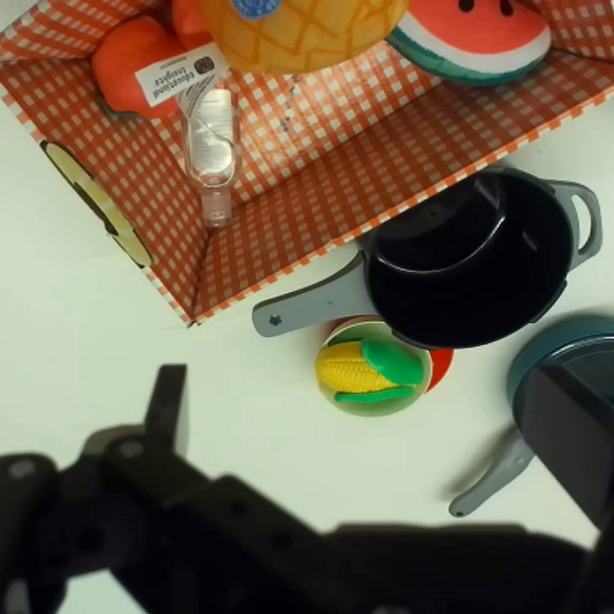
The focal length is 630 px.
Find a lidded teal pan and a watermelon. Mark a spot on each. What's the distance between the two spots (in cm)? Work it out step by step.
Lidded teal pan: pixel (611, 367), depth ~ 44.7 cm
Watermelon: pixel (477, 39), depth ~ 31.4 cm
Offset in the image plane ~ 23.1 cm
Depth offset = 44.7 - 31.4 = 13.3 cm
Straight-line distance = sqrt(offset in the image plane**2 + depth offset**2) = sqrt(23.1**2 + 13.3**2) = 26.7 cm
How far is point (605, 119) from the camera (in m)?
0.393
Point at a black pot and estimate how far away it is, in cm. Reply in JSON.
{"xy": [467, 290], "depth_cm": 41.9}
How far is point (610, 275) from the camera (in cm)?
44.4
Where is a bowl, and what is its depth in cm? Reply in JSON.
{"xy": [370, 408], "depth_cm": 45.2}
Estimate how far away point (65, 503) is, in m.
0.110
